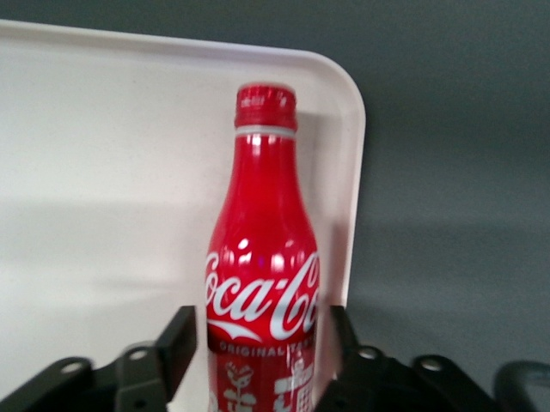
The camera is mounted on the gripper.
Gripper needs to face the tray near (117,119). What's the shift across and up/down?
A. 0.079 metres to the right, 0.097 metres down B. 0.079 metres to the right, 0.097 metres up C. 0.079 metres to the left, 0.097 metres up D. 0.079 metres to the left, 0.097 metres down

C

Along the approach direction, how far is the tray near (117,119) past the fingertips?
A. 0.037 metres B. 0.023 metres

A

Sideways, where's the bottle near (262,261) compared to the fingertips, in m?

0.003 metres to the right

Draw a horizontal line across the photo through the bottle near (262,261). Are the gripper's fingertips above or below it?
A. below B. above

A

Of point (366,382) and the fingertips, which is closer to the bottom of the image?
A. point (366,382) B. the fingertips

A

